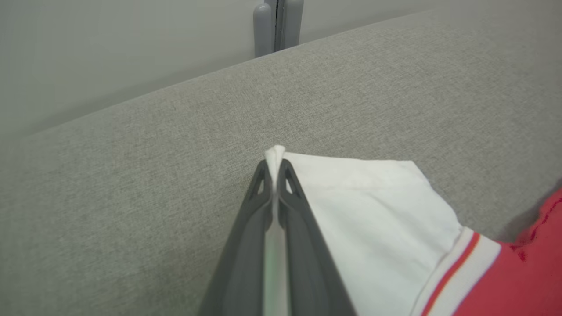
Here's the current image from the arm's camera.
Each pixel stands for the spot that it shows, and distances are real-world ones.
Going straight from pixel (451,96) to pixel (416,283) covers 152 millimeters.
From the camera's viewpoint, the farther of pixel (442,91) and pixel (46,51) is pixel (46,51).
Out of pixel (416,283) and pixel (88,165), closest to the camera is pixel (416,283).
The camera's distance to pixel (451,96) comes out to 177 millimeters.
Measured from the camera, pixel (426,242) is 125 millimeters away.
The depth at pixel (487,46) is 209 millimeters.
